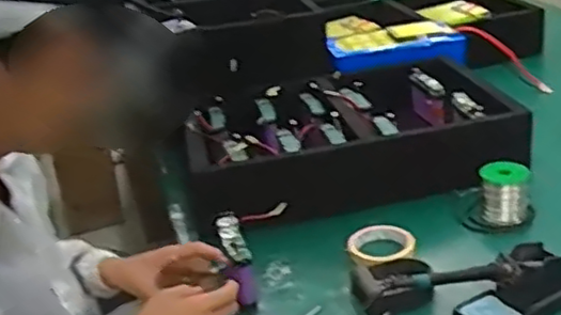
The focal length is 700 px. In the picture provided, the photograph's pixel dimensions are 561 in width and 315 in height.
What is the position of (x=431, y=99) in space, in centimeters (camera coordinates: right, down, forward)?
(27.7, -10.6, 127.3)

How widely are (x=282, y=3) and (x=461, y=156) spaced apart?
2.135 ft

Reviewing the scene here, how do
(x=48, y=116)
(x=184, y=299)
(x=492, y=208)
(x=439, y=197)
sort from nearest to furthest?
(x=48, y=116), (x=184, y=299), (x=492, y=208), (x=439, y=197)

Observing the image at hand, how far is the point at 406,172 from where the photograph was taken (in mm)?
1132

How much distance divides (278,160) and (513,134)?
389 mm

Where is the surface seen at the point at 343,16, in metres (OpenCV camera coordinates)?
(0.159, -0.354, 1.756)

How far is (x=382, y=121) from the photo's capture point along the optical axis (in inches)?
45.43

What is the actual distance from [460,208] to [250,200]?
1.078 ft

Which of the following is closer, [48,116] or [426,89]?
[48,116]

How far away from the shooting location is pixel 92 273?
2.956 ft

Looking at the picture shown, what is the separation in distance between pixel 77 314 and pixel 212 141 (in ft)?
1.20

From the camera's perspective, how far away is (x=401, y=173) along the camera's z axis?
1.13 metres

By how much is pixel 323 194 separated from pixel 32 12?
1.994ft

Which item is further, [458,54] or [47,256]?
[458,54]

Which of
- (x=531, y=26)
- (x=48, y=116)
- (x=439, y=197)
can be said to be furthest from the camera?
(x=531, y=26)

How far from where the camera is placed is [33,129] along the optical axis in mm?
707

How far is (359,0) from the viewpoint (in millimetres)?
1792

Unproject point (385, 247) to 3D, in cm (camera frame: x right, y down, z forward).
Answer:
(15.0, 12.8, 98.9)

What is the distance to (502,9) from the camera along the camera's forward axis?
1660 millimetres

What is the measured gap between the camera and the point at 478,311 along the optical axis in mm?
814

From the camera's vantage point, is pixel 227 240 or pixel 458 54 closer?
pixel 227 240

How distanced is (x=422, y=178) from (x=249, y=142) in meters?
0.29

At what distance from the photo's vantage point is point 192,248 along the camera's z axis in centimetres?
85.2
